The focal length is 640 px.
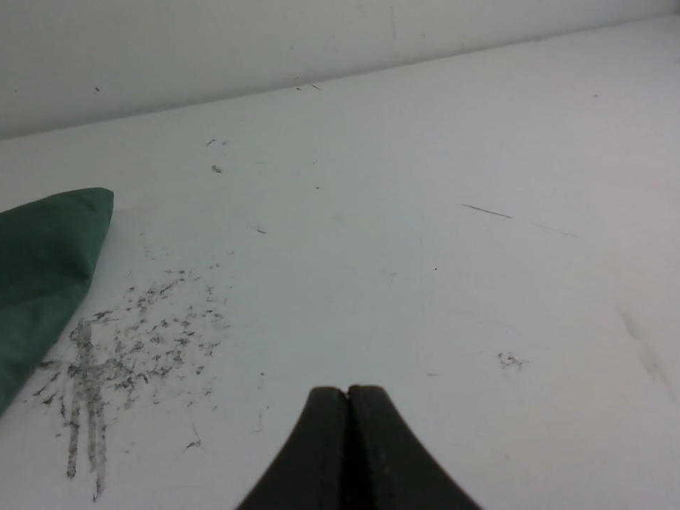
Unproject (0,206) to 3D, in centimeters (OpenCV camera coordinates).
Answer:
(-30.9, -4.4, 58.3)

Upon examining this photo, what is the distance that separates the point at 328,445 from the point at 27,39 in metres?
0.75

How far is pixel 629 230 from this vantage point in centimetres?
42.4

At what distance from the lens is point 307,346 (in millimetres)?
370

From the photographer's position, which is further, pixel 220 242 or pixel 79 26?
pixel 79 26

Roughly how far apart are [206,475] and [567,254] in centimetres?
25.7

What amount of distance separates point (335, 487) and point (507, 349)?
0.28m

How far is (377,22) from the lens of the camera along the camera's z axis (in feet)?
2.47

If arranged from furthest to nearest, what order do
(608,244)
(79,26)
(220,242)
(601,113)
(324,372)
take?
(79,26) > (601,113) > (220,242) > (608,244) > (324,372)

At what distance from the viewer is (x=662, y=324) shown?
0.35 metres

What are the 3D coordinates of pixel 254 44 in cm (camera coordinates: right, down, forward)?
(-9.9, -24.2, 74.5)

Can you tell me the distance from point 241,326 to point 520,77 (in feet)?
1.46

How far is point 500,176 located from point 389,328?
0.20 metres

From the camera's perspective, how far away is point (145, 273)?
0.46m

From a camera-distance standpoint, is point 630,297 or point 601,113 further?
point 601,113

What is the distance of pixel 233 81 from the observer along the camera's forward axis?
76.5 centimetres

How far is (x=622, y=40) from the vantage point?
2.406ft

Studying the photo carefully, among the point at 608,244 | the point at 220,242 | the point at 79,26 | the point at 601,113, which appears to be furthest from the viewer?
the point at 79,26

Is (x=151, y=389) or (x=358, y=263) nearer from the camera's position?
(x=151, y=389)

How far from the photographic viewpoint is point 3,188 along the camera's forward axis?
61.7 centimetres

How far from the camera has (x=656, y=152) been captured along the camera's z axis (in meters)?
0.51

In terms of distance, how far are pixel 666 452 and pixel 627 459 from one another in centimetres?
1.7

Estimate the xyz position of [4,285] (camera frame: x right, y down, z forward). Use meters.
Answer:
(-0.227, 0.021, 0.431)
